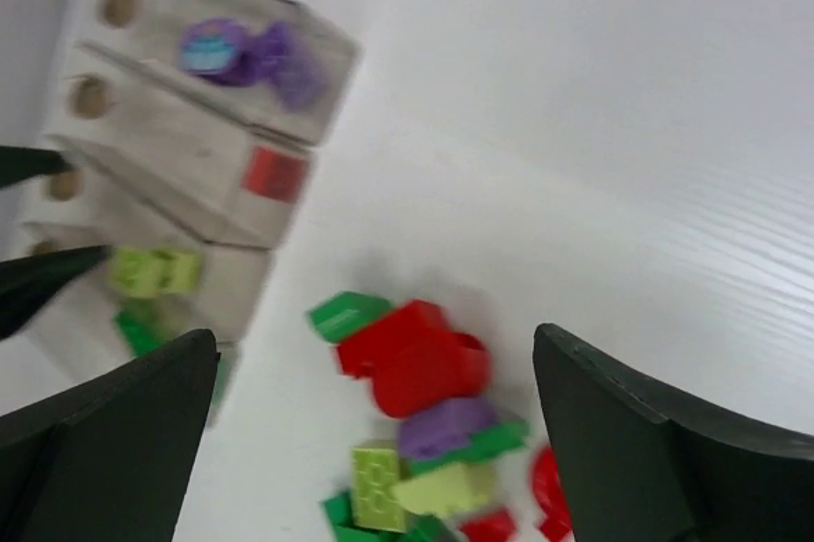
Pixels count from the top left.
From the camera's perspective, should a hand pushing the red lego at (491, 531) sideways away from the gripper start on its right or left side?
left
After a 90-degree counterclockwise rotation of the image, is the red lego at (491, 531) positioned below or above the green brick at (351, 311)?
above
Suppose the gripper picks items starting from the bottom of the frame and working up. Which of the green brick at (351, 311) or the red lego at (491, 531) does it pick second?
the green brick
